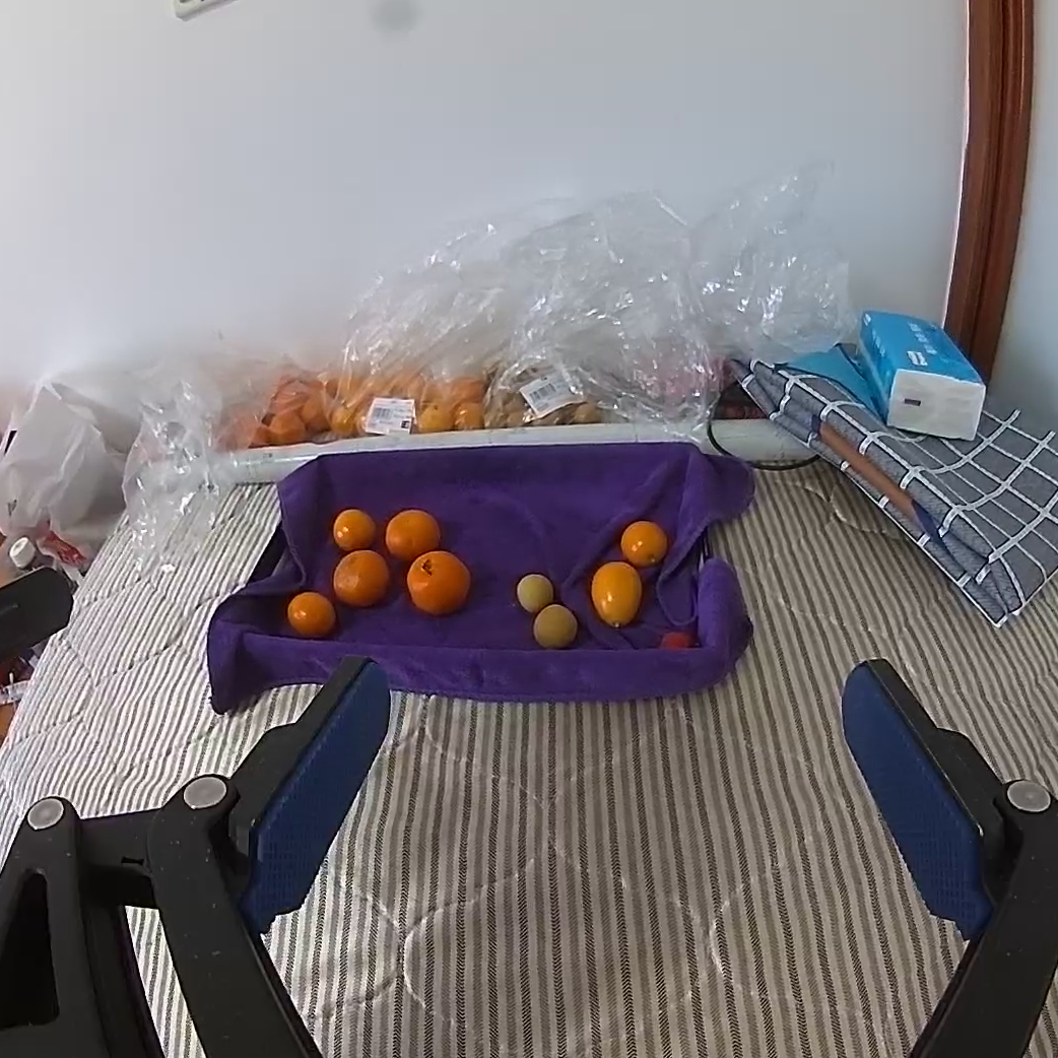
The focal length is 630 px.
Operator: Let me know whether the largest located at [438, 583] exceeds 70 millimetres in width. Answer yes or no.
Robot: no
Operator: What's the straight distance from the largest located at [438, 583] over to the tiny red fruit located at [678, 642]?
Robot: approx. 158 millimetres
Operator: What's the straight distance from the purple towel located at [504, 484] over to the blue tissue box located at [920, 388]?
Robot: approx. 355 millimetres
